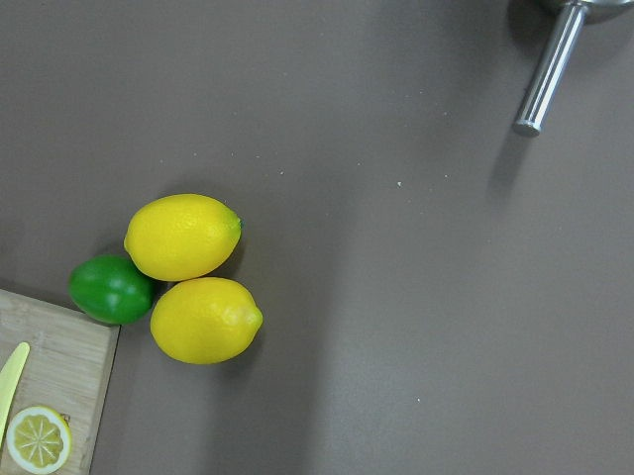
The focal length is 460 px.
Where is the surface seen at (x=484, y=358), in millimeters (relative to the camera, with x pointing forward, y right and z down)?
(362, 132, 97)

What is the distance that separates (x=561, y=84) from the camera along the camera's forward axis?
35.4 centimetres

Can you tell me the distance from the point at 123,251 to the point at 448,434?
0.31 m

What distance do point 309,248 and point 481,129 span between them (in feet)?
0.55

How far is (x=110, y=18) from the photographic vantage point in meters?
0.40

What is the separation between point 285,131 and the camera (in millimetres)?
383

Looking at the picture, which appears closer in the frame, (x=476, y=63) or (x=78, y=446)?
(x=476, y=63)

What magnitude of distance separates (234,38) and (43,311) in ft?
0.95

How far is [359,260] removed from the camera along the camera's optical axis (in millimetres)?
375

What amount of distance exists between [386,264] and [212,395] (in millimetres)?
186

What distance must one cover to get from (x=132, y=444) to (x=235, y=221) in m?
0.22

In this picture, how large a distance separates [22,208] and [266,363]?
264mm

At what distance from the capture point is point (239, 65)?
38.8 cm

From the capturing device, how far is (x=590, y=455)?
0.35m

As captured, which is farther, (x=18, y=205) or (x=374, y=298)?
(x=18, y=205)

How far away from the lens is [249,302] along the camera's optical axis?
34.7 cm

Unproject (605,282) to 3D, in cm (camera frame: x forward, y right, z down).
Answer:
(35.0, 22.0, 3.6)

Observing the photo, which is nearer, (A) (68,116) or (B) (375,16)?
(B) (375,16)

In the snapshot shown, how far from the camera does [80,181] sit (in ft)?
1.34

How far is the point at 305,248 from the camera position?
1.250 feet

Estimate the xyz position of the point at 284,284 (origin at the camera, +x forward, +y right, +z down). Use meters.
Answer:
(0.383, -0.028, 0.041)
